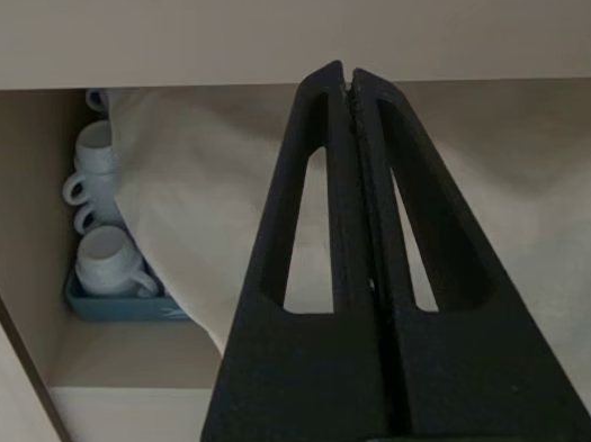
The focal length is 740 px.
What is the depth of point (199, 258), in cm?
75.9
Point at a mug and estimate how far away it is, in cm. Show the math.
Position in the image: (110, 269)
Endpoints: (116, 296), (118, 228)
Size in pixels = sqrt((118 - 116)**2 + (296 - 228)**2) = 68 px
True size ~ 7.5 cm
Distance = focal length * true size / size in pixels = 740 * 7.5 / 68 = 81.6 cm
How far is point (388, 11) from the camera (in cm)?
46.9
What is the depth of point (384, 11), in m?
0.469
